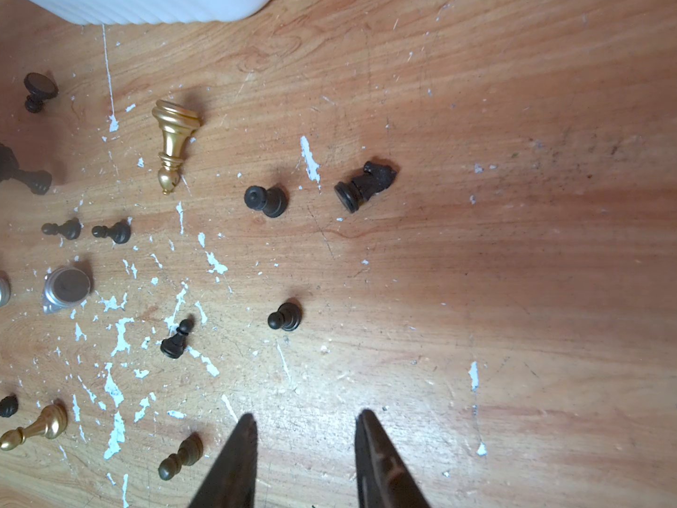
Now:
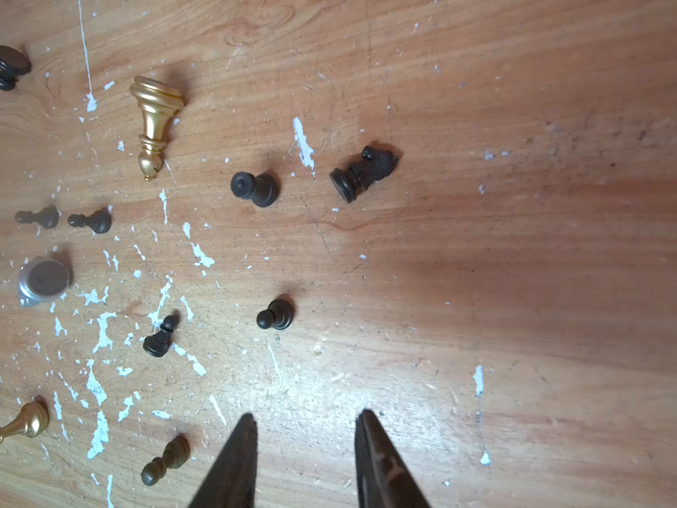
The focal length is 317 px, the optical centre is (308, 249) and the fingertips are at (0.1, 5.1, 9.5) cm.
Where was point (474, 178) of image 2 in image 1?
[465, 190]
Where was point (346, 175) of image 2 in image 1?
[348, 187]
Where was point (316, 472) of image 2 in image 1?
[324, 467]
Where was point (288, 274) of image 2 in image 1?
[296, 279]
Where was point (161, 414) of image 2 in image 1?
[176, 414]
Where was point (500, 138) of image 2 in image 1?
[488, 154]
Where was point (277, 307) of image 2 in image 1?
[286, 310]
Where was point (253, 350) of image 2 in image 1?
[264, 351]
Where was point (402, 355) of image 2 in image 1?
[403, 353]
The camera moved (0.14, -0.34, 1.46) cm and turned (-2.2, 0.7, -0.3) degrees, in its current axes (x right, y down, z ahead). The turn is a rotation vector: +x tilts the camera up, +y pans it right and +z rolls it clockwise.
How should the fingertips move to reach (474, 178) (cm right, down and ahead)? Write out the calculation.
Match in image 1: (465, 190)
Lens distortion: small
With the camera's turn undone = (465, 190) rotated by (2.2, -0.7, 0.3) degrees = (462, 179)
Parallax in x = 462 - 474 = -12 px
Pixels from centre = 462 - 308 = 154 px
Depth = (focal length * move right - pixels from centre * move ahead) / parallax = (317 * 0.14 - 154 * 1.46) / (-12) = (44.38 - 224.84) / (-12) = -180.46 / (-12) = 15.0 cm
Right of the camera: about 7.8 cm
Down from the camera: about -3.1 cm
From the fingertips = (right, down, depth) - fingertips = (7.8, -3.1, 15.0) - (0.1, 5.1, 9.5) = (7.7, -8.2, 5.5) cm
If I closed now, would that point be between the fingertips? no
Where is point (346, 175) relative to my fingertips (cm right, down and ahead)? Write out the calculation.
Match in image 1: (348, 187)
Lens distortion: small
With the camera's turn undone = (348, 187) rotated by (2.2, -0.7, 0.3) degrees = (345, 175)
Parallax in x = 345 - 346 = -1 px, too small to triangulate
Depth: about 15.4 cm
Right of the camera: about 1.8 cm
Down from the camera: about -3.4 cm
From the fingertips = (right, down, depth) - fingertips = (1.8, -3.4, 15.4) - (0.1, 5.1, 9.5) = (1.7, -8.5, 5.9) cm
If I closed now, would that point be between the fingertips? no
